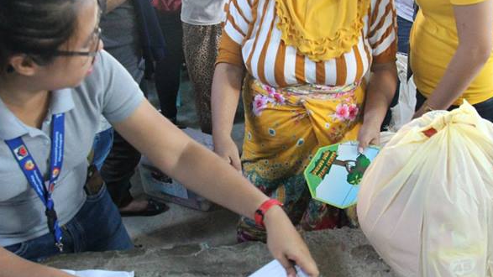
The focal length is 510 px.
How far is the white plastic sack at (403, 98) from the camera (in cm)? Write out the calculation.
Opposite edges: (403, 54), (395, 131)
Actual size ~ 37.2 cm
Apparent size = sqrt((403 - 395)**2 + (131 - 54)**2) = 77 px
Depth = focal length * actual size / apparent size = 510 * 37.2 / 77 = 246.4 cm
